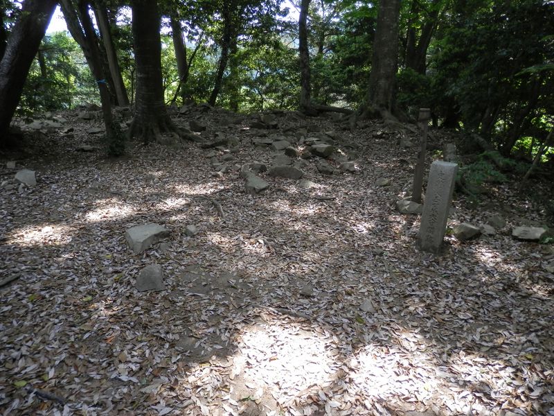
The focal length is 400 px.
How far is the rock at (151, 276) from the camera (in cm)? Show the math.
Edges: (135, 285), (164, 285)
True size ≈ 23.0 cm
Apparent size = 164 - 135 = 29 px
Distance = focal length * true size / apparent size = 400 * 23.0 / 29 = 317.2 cm
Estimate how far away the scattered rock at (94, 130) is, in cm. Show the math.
Edges: (86, 130), (104, 130)
True size ≈ 38.9 cm
Apparent size = 104 - 86 = 18 px
Distance = focal length * true size / apparent size = 400 * 38.9 / 18 = 864.4 cm
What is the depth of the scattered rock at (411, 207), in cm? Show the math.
Edges: (396, 205), (422, 207)
True size ≈ 32.4 cm
Apparent size = sqrt((422 - 396)^2 + (207 - 205)^2) = 26 px
Distance = focal length * true size / apparent size = 400 * 32.4 / 26 = 498.5 cm
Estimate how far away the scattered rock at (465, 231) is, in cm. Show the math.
Edges: (452, 232), (481, 232)
True size ≈ 28.7 cm
Apparent size = 481 - 452 = 29 px
Distance = focal length * true size / apparent size = 400 * 28.7 / 29 = 395.9 cm
